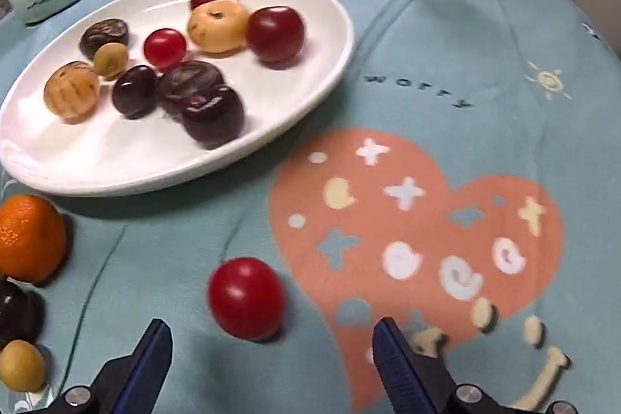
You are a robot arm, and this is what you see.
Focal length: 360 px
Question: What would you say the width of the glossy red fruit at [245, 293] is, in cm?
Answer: My estimate is 2.9 cm.

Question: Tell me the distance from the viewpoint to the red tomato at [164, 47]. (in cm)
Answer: It's 20.8 cm away.

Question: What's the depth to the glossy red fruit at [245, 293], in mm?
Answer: Looks like 125 mm.

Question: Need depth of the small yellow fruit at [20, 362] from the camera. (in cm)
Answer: I'd estimate 12.2 cm.

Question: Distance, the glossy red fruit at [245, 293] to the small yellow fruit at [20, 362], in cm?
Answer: 11.1 cm

